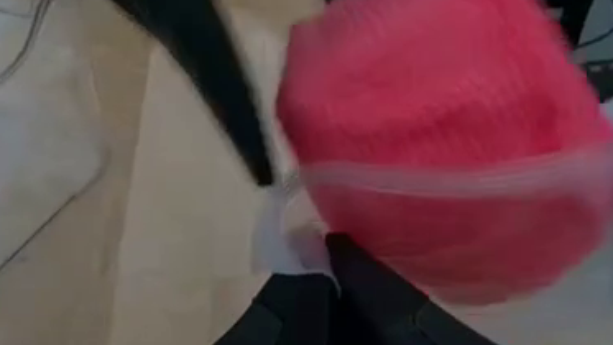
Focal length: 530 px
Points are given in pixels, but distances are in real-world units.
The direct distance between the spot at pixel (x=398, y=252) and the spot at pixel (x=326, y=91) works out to 1.4 inches.
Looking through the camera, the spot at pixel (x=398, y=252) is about 4.1 inches away.
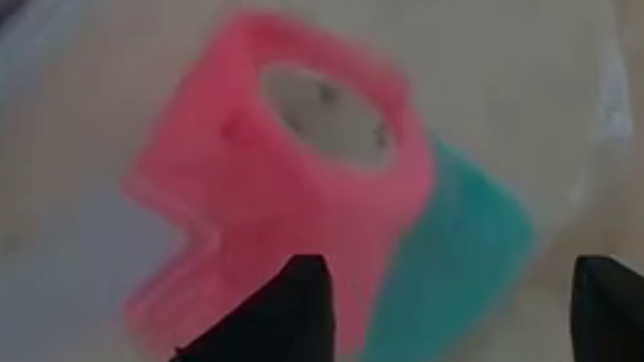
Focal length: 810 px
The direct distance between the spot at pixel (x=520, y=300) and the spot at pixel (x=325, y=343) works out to 5.7 inches.
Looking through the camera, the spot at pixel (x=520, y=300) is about 8.9 inches away.
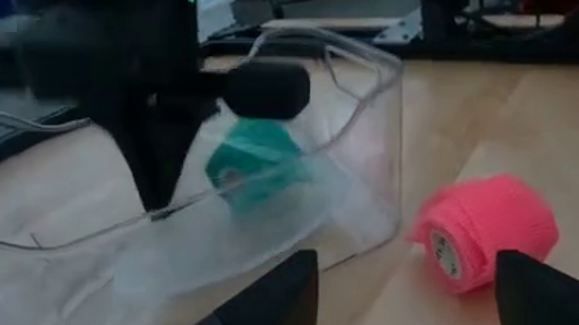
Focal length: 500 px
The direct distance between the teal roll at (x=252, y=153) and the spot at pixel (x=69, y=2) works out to 5.2 inches.
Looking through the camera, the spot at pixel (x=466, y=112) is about 17.5 inches away.
